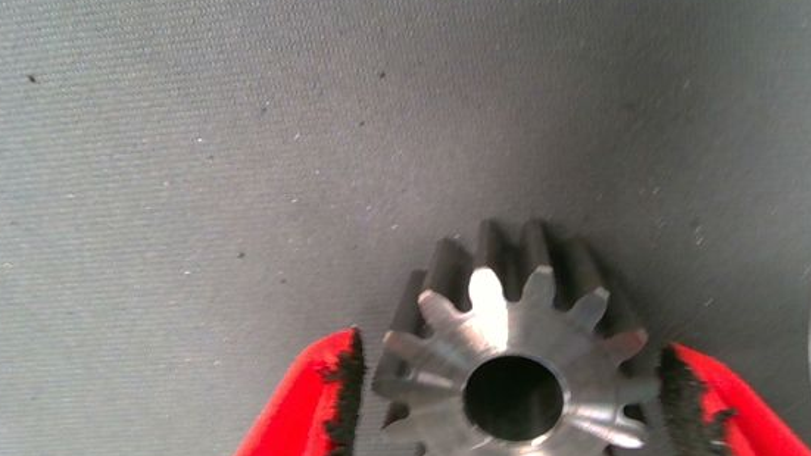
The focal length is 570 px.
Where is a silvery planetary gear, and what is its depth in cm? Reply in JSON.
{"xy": [515, 393], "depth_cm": 8.6}
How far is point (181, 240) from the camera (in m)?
0.108
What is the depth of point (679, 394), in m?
0.084
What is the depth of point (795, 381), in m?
0.109
